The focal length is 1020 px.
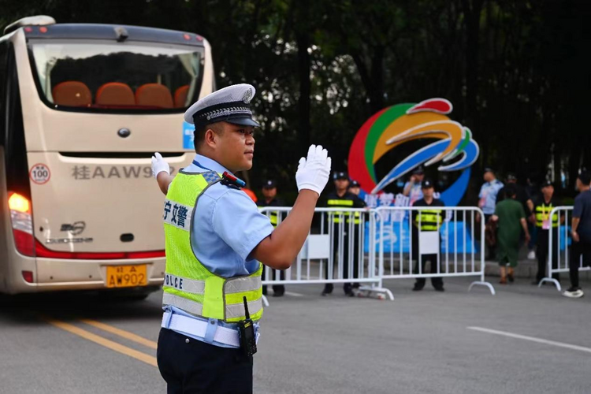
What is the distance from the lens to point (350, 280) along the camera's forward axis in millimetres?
14008

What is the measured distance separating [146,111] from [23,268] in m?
2.12

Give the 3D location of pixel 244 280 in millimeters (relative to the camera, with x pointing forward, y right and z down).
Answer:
(3533, -175, 290)

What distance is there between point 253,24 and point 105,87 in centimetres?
1382

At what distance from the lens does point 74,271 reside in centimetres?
1073

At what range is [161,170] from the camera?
15.5 ft

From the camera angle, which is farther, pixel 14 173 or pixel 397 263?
pixel 397 263

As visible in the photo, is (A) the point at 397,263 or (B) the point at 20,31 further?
(A) the point at 397,263

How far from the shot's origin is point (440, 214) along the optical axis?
15.1 metres

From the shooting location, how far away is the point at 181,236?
3.58m

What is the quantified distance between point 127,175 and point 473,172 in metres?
15.6

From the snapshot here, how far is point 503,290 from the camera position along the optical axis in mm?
14953

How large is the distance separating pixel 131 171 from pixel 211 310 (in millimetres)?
7695

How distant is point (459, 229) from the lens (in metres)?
15.5

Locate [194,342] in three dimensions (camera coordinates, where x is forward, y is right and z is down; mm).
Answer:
(3541, -350, 503)

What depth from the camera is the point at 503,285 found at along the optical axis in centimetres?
1572

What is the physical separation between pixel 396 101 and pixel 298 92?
5.55 meters

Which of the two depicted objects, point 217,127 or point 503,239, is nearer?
point 217,127

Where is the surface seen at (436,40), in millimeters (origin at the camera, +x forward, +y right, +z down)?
(35656, 4901, -5450)

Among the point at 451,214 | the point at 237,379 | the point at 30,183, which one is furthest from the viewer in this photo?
the point at 451,214

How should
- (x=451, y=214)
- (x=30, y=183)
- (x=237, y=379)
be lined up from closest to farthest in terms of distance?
(x=237, y=379) < (x=30, y=183) < (x=451, y=214)

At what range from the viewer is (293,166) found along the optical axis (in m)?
39.3

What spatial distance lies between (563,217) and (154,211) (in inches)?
356
